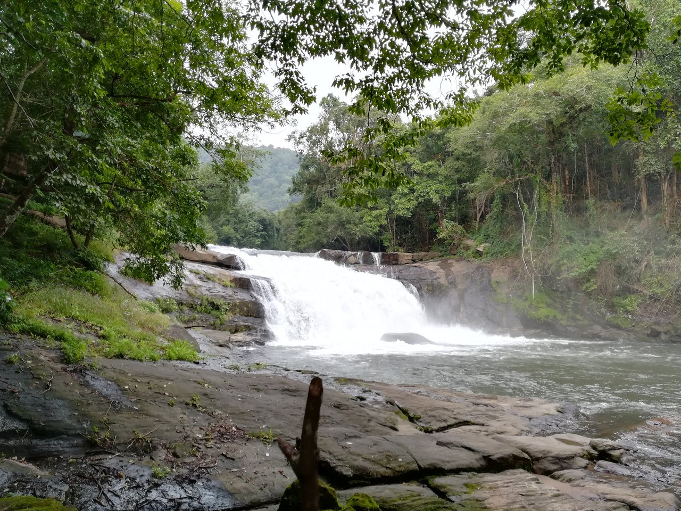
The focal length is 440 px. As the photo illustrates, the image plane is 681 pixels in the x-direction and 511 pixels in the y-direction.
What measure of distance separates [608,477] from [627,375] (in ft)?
24.9

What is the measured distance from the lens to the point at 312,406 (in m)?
1.16

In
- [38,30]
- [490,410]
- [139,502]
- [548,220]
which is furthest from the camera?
[548,220]

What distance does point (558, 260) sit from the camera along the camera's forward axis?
20.6m

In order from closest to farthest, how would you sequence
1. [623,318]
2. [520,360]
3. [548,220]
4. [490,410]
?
[490,410] → [520,360] → [623,318] → [548,220]

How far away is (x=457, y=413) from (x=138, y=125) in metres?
7.47

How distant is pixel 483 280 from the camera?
22.1 metres

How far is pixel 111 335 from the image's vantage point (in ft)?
24.1

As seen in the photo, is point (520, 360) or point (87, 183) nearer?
point (87, 183)

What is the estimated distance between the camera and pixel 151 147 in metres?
7.60

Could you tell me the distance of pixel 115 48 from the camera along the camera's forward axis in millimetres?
6070

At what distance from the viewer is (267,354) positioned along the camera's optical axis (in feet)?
38.3

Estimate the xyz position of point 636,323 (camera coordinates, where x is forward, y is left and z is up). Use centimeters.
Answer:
(1822, -1238, -286)

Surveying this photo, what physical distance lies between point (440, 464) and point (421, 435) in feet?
3.44

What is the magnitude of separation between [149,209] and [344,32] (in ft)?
15.2

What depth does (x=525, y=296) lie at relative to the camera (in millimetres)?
20750

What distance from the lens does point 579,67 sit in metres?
18.3

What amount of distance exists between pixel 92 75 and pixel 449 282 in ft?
63.2

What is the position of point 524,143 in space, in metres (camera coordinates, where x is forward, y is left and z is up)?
(21.38, -9.03, 5.48)

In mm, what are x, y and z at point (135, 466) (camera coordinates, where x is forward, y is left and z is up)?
(3434, 1615, -1665)

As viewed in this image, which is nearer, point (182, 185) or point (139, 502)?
point (139, 502)

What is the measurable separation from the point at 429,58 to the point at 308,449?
4257mm

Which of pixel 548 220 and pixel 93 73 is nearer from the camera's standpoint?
pixel 93 73
